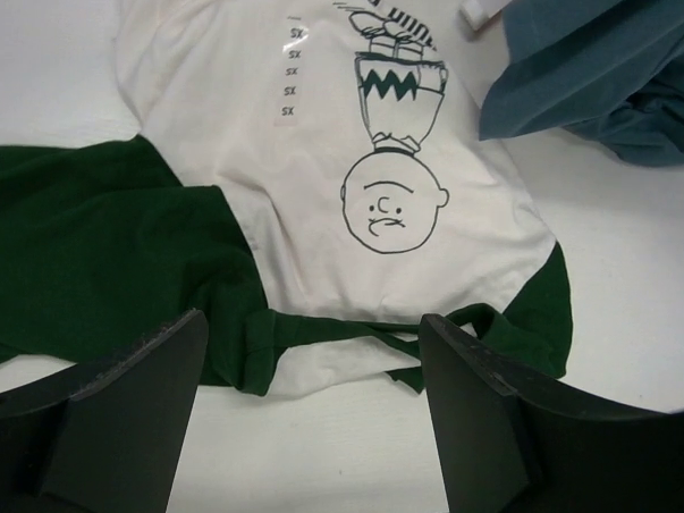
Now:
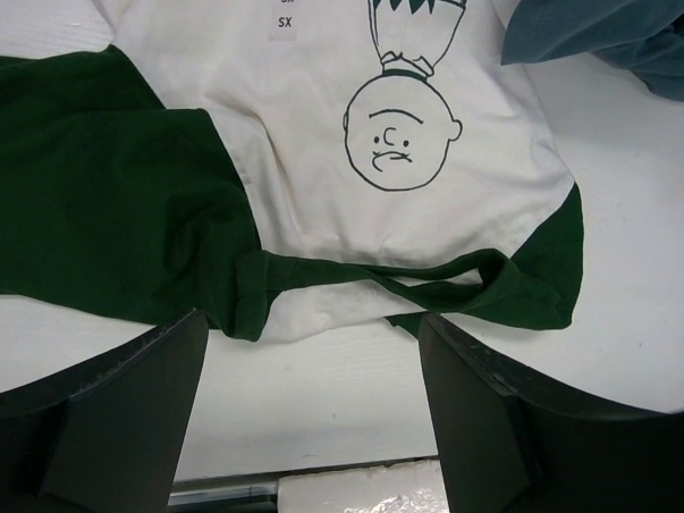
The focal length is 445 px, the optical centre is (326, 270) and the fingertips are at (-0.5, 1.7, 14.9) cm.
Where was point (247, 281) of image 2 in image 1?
[255, 337]
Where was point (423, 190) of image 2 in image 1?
[417, 251]
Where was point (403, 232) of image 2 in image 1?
[399, 290]
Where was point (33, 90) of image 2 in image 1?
[70, 173]
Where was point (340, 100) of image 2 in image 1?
[338, 174]
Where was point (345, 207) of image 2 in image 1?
[345, 269]
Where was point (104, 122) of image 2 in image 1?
[130, 198]
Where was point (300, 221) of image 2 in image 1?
[303, 283]
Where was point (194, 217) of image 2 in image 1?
[207, 281]
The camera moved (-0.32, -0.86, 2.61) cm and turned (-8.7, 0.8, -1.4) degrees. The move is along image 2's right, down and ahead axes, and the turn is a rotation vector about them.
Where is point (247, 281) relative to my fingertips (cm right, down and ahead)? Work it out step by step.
Same point in image 1: (255, 337)
Lens distortion: small
Without the rotation = (255, 337) rotated by (8.7, -0.8, 1.4) degrees = (249, 267)
Shift in y = 267 - 281 = -14 px
Pixels from centre = 267 - 270 = -3 px
Depth = (focal length * move down - pixels from centre * move ahead) / shift = (445 * (-0.86) - (-3) * 2.61) / (-14) = (-382.7 - (-7.83)) / (-14) = -374.87 / (-14) = 26.8 cm
Right of the camera = (x - centre x) * depth / focal length = (247 - 326) * 26.8 / 445 = -4.8 cm
Down from the camera = (y - centre y) * depth / focal length = (281 - 270) * 26.8 / 445 = 0.7 cm
From the fingertips = (right, down, depth) - fingertips = (-4.8, 0.7, 26.8) - (-0.5, 1.7, 14.9) = (-4.3, -1.0, 11.9) cm
Between the fingers? no
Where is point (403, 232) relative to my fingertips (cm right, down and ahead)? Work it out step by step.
Same point in image 1: (399, 290)
Lens distortion: small, but the parallax is too slight for a reliable depth
Estimated depth ~ 35.0 cm
Right of the camera = (x - centre x) * depth / focal length = (403 - 326) * 35.0 / 445 = 6.1 cm
Down from the camera = (y - centre y) * depth / focal length = (232 - 270) * 35.0 / 445 = -3.0 cm
From the fingertips = (right, down, depth) - fingertips = (6.1, -3.0, 35.0) - (-0.5, 1.7, 14.9) = (6.6, -4.7, 20.1) cm
Between the fingers? no
